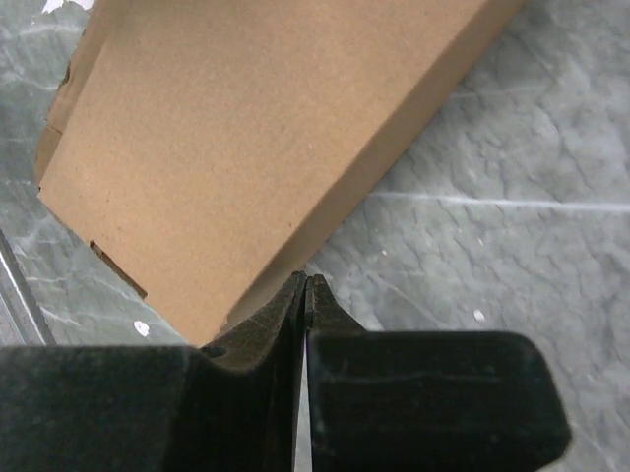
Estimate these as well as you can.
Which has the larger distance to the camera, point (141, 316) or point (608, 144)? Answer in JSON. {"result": "point (141, 316)"}
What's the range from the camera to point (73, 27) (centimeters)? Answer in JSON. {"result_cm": 19.0}
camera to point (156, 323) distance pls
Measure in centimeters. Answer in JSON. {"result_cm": 21.7}
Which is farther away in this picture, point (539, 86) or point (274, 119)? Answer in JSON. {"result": "point (539, 86)"}
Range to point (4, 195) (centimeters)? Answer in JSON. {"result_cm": 23.1}
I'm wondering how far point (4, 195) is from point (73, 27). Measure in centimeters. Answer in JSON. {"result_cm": 11.2}
